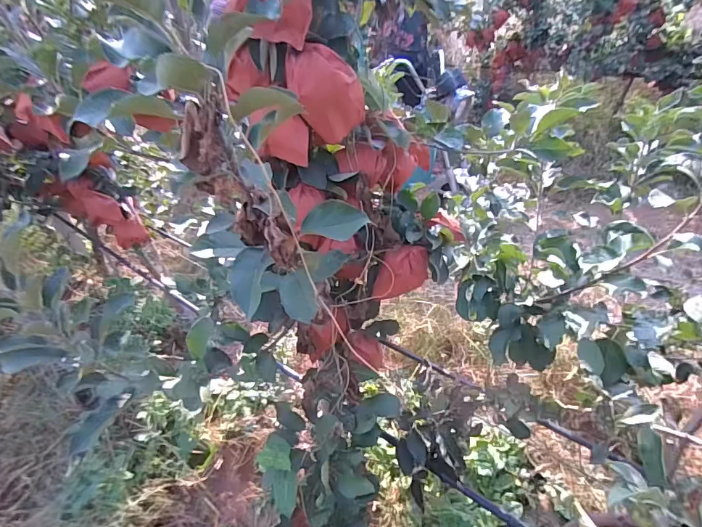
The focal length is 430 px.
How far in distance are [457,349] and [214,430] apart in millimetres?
896

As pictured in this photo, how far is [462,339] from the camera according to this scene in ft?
5.28

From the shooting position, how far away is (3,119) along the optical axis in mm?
1305

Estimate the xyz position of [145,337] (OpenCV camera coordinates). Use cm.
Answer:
(-85.5, 30.6, 178.4)

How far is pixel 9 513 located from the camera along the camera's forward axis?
1386mm

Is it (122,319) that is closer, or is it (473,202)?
(473,202)

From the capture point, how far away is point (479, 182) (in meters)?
1.29

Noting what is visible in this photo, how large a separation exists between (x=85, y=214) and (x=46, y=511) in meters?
0.94

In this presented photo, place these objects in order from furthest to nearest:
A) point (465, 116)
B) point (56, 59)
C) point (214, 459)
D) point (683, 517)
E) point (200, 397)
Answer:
point (465, 116) > point (214, 459) > point (200, 397) > point (56, 59) > point (683, 517)

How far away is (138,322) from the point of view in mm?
1846

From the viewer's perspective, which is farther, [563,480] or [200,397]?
[563,480]

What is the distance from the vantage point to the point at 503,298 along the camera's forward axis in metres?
0.81

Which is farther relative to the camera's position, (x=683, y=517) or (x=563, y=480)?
(x=563, y=480)

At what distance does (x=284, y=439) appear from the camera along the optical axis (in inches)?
29.86

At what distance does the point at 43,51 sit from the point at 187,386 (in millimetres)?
469

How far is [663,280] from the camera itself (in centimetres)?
96.1

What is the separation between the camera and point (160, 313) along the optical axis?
1.87 meters

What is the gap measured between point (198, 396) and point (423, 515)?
75.1 centimetres

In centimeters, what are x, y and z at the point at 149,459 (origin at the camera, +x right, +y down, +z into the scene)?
(-65.3, 63.4, 138.7)

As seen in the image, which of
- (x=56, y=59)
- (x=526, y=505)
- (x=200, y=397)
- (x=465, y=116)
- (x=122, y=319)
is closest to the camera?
(x=56, y=59)

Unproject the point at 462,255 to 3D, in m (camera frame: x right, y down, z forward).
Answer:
(0.196, -0.015, 0.754)

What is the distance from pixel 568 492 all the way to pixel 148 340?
62.08 inches

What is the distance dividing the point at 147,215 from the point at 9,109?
556mm
